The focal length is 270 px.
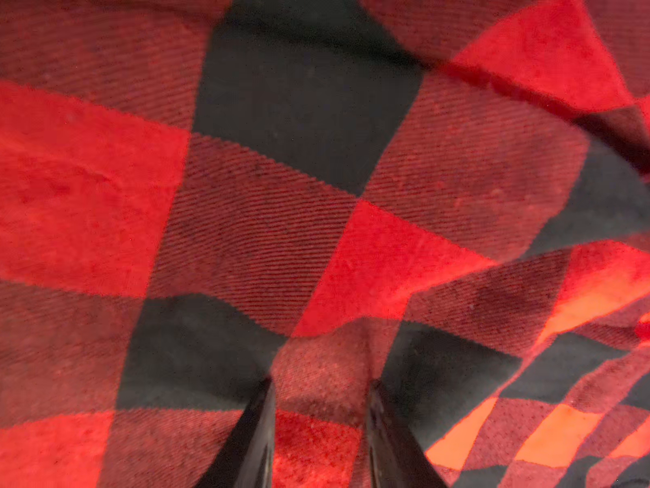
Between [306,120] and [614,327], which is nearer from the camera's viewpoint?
[306,120]

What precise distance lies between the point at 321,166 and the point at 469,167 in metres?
0.04

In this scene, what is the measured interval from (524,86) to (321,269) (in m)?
0.07

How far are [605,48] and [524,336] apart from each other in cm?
7.5

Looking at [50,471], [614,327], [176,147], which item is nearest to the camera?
[176,147]

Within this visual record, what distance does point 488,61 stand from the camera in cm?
6.2

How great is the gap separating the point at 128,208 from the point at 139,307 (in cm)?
2.7

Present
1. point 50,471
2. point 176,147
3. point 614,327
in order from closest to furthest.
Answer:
point 176,147
point 50,471
point 614,327

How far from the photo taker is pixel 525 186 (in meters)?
0.07

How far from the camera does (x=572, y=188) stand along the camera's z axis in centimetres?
6.9

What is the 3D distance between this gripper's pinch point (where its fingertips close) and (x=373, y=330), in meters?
0.03

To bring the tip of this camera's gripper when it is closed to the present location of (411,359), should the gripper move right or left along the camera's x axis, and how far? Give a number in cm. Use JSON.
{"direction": "right", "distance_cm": 3.2}

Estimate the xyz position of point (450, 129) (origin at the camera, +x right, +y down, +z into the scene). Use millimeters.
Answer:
(29, -25, 64)

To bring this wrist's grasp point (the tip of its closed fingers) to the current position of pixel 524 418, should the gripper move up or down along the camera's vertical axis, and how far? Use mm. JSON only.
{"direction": "down", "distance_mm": 20}

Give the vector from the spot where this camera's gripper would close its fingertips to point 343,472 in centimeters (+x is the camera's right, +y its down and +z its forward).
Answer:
(0.8, 3.2, 1.1)

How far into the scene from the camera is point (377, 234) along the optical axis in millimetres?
77

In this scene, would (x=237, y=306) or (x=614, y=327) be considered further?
(x=614, y=327)

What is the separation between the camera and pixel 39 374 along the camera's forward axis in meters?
0.07

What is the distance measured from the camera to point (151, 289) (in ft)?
0.24

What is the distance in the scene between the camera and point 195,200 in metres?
0.07

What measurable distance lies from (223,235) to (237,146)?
0.02 meters

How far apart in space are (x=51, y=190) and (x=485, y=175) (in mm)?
100

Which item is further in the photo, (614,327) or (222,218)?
(614,327)

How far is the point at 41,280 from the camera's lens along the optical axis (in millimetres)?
66

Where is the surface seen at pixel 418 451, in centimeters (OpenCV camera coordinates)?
(2.2, 4.5, 6.4)

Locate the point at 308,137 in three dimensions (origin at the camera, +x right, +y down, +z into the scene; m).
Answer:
(-0.004, -0.024, 0.064)

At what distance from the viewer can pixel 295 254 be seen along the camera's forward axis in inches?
2.94
